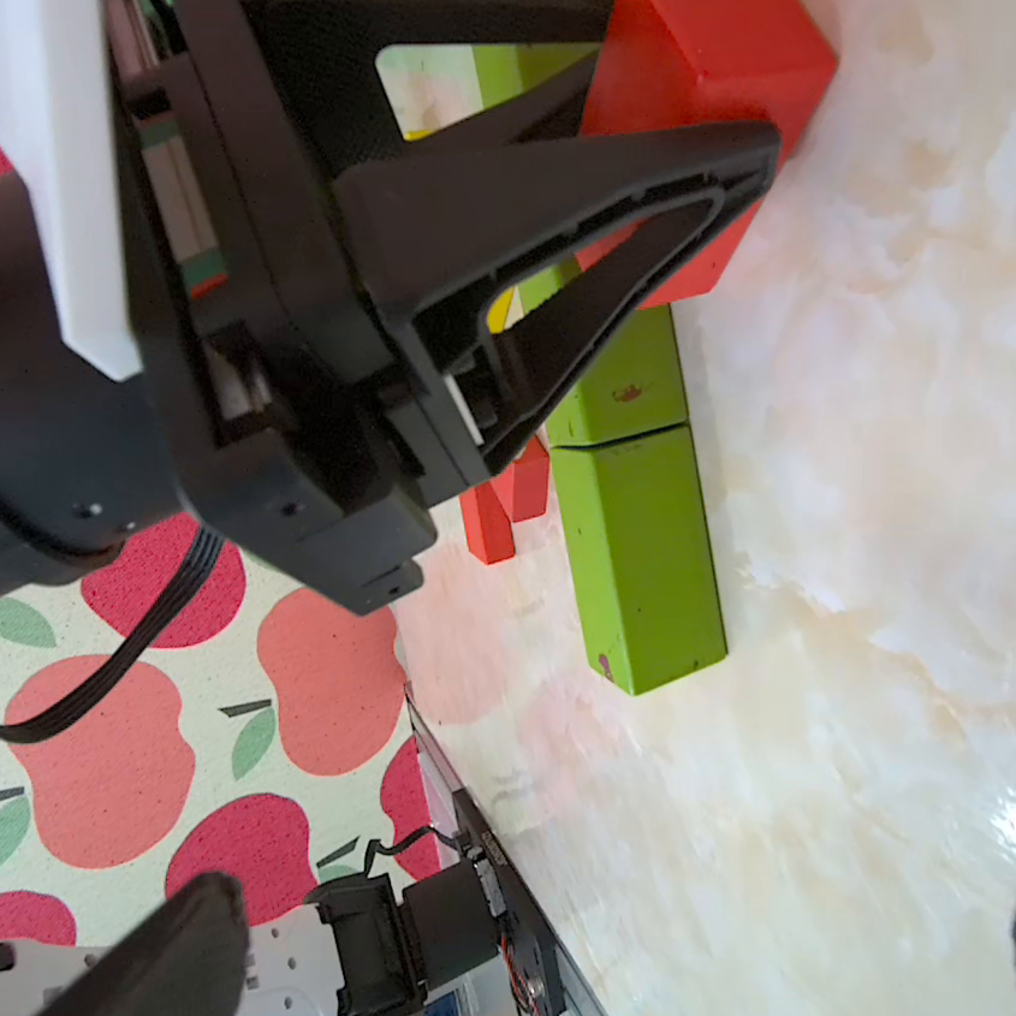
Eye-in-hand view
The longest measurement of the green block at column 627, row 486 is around 6 centimetres.
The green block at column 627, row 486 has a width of 4 centimetres.
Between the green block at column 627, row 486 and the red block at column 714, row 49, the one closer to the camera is the red block.
